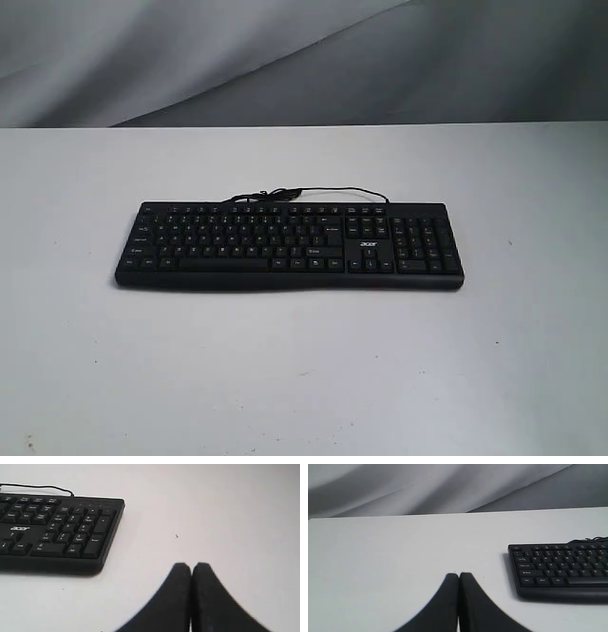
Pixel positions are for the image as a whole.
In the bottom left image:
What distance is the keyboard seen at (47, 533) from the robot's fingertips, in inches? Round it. Close to 12 inches.
